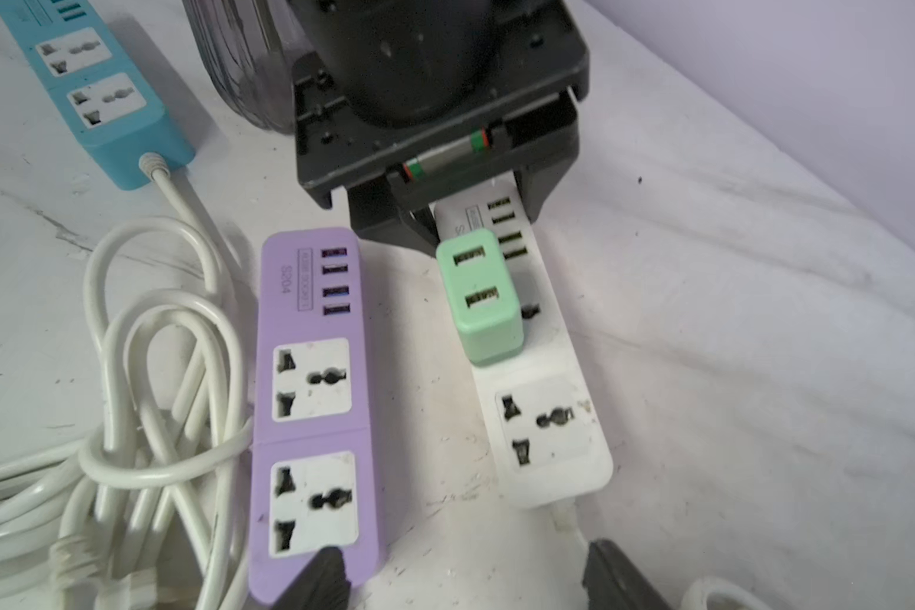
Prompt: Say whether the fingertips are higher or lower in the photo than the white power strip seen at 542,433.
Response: lower

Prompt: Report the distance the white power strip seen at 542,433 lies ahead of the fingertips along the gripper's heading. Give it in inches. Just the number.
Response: 3.1

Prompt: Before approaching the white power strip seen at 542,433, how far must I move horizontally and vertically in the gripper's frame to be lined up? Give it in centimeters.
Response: 3.3 to the right, 2.5 down

